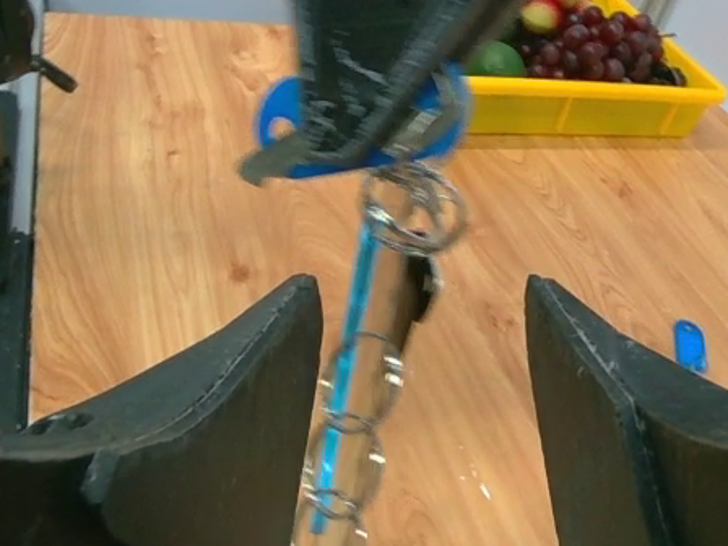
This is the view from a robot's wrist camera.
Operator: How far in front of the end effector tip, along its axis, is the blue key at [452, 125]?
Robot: approx. 16 mm
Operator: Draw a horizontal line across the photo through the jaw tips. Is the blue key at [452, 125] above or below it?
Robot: above
